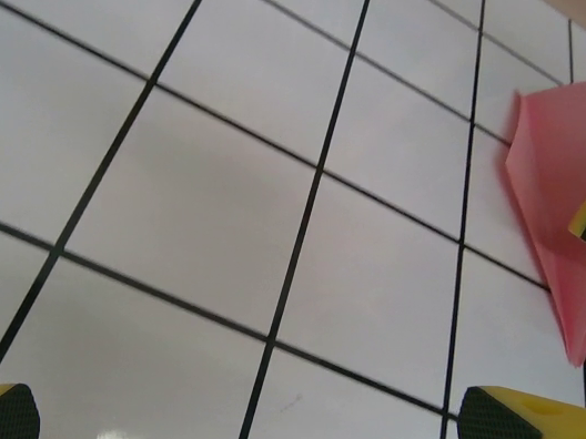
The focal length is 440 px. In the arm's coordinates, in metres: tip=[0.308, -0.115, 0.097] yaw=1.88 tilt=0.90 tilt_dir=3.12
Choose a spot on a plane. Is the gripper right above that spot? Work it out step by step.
Plane: at (555, 200)
Spot straight below the gripper: (159, 412)
Gap right in the picture ~ 0.251 m
Gap up in the picture ~ 0.132 m
Picture right, in the arm's axes = (cos(yaw), sin(yaw)) = (cos(1.88), sin(1.88)) = (-0.304, 0.953)
Picture up, in the arm's axes = (-sin(yaw), cos(yaw)) = (-0.953, -0.304)
Move = gap right * picture right + gap up * picture up = 0.251 * (-0.304, 0.953) + 0.132 * (-0.953, -0.304) = (-0.202, 0.199) m
Goal = tip + move = (0.308, -0.115) + (-0.202, 0.199) = (0.106, 0.084) m
Length of the move = sqrt((-0.202)**2 + 0.199**2) = 0.284 m
Lined up (within 0.02 m)? 0.284 >= 0.02, so no
